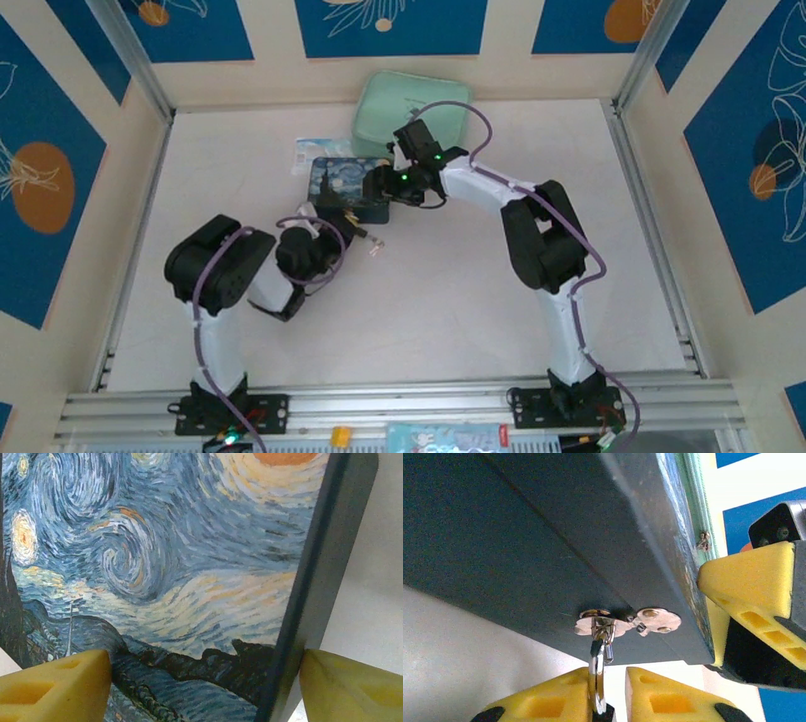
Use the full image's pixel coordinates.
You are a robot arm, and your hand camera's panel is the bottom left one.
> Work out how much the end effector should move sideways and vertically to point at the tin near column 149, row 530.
1.6 cm to the left, then 4.3 cm up
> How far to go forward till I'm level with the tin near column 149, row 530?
0.8 cm
